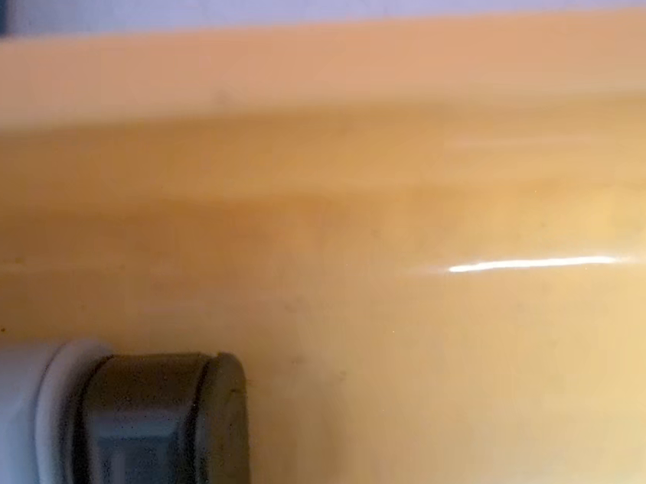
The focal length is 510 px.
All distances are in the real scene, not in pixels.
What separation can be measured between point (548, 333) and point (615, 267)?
0.021 metres

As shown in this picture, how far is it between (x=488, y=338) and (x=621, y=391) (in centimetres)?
3.5

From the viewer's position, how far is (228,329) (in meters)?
0.122

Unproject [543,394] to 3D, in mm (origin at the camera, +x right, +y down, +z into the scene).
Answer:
(53, 34, 116)

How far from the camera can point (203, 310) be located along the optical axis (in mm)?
122

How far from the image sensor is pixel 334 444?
4.74 inches

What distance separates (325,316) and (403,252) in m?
0.023

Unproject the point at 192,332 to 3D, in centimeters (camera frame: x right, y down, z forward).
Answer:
(-3.0, 2.0, 12.2)

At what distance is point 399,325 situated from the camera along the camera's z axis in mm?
119

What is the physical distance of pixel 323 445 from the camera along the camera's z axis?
121mm

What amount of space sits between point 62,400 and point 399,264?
0.073m

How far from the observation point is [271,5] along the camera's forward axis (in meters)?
0.120

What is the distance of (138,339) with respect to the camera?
0.123 metres

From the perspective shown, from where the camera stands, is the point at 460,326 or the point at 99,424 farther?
the point at 460,326

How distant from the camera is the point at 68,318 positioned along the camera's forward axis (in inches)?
4.87

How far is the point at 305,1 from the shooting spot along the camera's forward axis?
0.392 feet

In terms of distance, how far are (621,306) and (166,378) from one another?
3.99 inches

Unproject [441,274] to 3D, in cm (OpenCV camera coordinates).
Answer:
(2.8, 0.7, 11.8)

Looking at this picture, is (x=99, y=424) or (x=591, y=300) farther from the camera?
(x=591, y=300)

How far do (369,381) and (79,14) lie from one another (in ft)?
0.325
